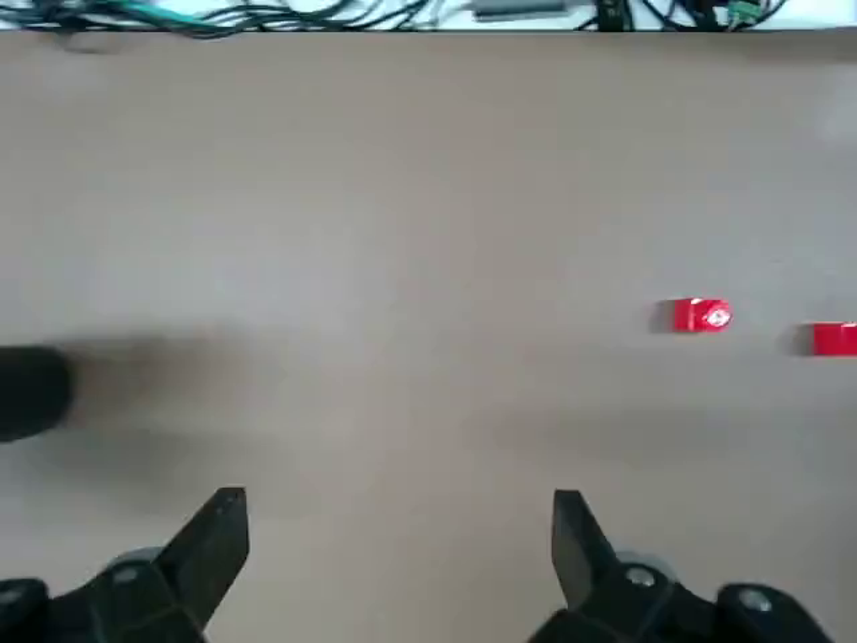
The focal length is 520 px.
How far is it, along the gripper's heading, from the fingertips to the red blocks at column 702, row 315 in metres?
It's 0.347 metres.
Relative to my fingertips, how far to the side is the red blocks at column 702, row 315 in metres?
Probably 0.261 metres to the right.
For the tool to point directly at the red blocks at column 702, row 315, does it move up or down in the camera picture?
Needs to go up.
